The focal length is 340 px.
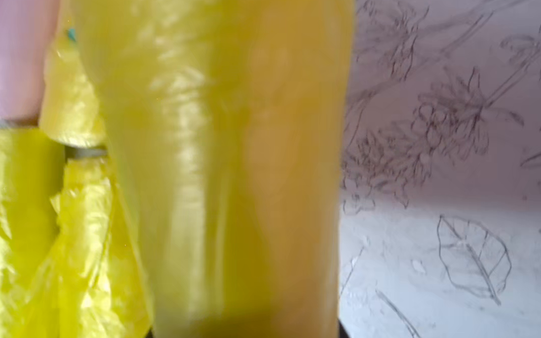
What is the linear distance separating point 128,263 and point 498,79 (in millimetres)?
216

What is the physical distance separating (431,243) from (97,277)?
0.175m

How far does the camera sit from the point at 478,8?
0.632 ft

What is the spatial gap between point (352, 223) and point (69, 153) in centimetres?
16.8

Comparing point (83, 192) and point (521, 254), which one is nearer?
point (83, 192)

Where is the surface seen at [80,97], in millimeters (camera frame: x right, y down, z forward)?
(-97, -34, 164)

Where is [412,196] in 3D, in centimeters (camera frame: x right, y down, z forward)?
(7.8, 1.3, 20.2)

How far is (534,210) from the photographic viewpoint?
0.653ft

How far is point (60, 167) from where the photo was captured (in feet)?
0.616

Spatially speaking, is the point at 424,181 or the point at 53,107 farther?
the point at 424,181

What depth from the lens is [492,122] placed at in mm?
197

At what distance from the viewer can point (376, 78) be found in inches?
7.79

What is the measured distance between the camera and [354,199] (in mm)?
203

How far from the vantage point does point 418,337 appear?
20.7cm

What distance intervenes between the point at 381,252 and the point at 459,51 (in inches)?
4.52

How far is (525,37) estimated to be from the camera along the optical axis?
19.3 centimetres

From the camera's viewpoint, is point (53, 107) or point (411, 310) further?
point (411, 310)

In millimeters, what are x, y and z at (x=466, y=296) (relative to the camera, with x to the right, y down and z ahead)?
(104, 62, 204)

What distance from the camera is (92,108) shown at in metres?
0.165

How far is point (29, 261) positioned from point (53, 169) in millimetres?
45
